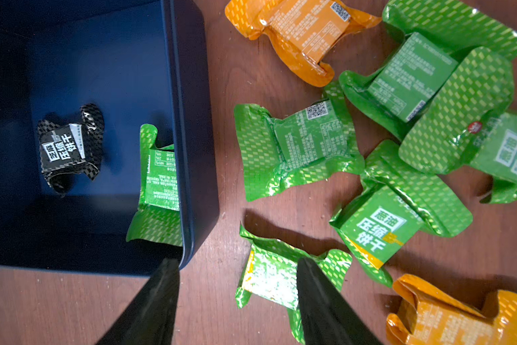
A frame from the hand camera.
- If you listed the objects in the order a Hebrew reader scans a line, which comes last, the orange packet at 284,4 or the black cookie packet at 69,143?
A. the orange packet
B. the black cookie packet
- B
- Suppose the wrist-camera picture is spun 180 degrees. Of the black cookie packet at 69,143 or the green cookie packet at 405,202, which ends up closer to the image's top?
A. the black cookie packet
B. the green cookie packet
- B
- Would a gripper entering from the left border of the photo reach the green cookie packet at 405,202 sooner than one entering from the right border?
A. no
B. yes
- A
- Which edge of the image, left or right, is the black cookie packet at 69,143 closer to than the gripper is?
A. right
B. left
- B
